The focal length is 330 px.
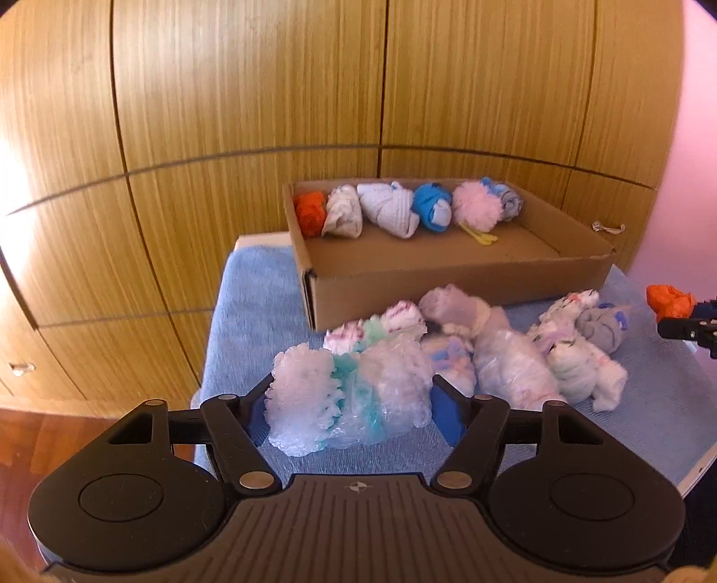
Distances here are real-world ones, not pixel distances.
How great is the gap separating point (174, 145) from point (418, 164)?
0.310 metres

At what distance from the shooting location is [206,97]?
0.301 m

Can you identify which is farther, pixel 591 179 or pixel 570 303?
pixel 591 179

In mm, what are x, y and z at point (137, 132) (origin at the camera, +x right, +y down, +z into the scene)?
(-265, -206, 302)

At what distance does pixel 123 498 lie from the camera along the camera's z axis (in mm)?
44

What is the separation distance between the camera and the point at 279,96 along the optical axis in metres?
0.321

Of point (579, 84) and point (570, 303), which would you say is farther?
point (579, 84)

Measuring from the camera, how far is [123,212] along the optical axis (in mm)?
358

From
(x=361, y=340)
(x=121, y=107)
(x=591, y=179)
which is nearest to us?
(x=361, y=340)

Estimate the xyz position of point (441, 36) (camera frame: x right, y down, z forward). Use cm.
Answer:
(10.2, -31.4, 29.3)

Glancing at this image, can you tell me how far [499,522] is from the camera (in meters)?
0.045

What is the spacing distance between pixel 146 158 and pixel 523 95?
0.499 metres

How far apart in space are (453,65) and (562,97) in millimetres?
185

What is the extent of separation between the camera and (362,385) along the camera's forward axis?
12.3 centimetres

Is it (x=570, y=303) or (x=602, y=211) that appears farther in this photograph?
(x=602, y=211)

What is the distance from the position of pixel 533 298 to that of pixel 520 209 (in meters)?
0.168

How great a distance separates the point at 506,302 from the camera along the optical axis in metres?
0.258

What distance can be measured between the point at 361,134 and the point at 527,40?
0.273m

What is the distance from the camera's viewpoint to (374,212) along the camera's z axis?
356mm

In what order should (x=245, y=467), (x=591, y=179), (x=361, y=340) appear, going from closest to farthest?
1. (x=245, y=467)
2. (x=361, y=340)
3. (x=591, y=179)

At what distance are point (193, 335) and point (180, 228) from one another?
0.645ft

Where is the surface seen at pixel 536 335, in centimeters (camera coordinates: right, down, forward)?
(12.4, 2.4, 20.5)

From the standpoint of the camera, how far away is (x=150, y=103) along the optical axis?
0.285m
